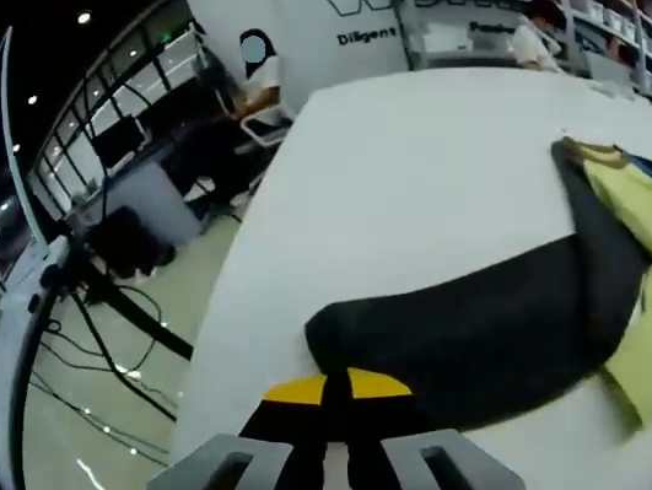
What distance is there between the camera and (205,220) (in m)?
1.855

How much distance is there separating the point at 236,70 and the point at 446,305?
89.94 inches

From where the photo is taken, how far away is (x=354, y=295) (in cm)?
18.3

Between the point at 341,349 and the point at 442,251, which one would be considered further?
the point at 442,251

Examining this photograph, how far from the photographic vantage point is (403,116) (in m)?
0.403

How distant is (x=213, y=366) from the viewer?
0.569ft

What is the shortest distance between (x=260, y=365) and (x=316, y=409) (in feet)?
0.339

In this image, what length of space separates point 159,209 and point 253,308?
1.811 meters

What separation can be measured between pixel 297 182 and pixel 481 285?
0.263 meters

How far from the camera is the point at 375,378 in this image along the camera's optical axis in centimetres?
9.6

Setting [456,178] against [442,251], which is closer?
[442,251]

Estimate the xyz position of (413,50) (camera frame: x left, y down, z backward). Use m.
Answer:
(-0.700, -1.606, -1.619)

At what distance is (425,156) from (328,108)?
1.221 ft

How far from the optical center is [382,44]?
70.38 inches

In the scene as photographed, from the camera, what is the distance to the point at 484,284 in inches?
4.68

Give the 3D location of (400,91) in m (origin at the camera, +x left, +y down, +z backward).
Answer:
(-0.177, -0.371, -0.531)

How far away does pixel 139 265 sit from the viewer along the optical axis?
173.3cm

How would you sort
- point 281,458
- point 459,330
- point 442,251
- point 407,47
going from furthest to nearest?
1. point 407,47
2. point 442,251
3. point 459,330
4. point 281,458

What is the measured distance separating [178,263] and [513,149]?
200.8cm

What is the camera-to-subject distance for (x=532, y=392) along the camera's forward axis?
8.1 cm

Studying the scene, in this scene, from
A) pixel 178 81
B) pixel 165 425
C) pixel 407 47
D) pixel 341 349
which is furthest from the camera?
pixel 178 81

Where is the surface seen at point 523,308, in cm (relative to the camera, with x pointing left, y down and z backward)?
(-9.5, 3.0, -9.6)

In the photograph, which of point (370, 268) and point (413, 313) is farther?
point (370, 268)
